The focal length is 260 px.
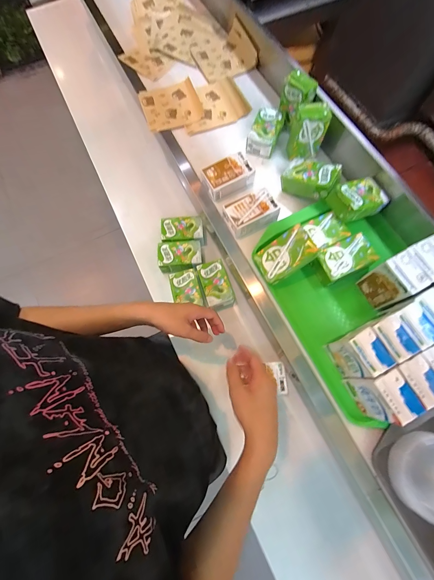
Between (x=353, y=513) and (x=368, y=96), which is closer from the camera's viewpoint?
(x=353, y=513)

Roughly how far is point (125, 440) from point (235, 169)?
539mm

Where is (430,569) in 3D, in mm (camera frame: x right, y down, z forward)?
(321, 419, 391)

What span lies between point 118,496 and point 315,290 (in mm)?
462

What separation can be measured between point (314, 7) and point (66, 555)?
1258 millimetres

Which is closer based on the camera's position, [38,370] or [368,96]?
[38,370]

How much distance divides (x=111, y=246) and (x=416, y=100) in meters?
1.968

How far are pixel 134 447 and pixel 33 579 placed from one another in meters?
0.113

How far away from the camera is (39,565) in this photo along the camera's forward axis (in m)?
0.150

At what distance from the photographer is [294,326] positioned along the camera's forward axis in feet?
1.788

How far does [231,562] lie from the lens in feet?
0.995

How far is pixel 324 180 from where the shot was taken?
21.35 inches

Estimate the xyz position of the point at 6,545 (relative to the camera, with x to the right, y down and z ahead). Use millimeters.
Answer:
(-119, 144, 147)

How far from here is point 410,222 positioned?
1.900 feet

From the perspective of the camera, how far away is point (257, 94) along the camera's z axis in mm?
745

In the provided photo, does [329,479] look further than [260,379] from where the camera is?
Yes

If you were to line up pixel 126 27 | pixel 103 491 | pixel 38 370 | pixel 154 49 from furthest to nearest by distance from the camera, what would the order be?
1. pixel 126 27
2. pixel 154 49
3. pixel 38 370
4. pixel 103 491

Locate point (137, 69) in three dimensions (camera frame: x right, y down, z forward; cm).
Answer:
(-23.2, -64.0, 75.8)

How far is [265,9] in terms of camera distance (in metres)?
0.751

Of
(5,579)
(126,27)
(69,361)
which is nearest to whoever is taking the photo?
(5,579)

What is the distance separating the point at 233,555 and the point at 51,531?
246 millimetres

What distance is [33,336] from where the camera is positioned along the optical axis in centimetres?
25.5

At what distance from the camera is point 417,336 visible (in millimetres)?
387
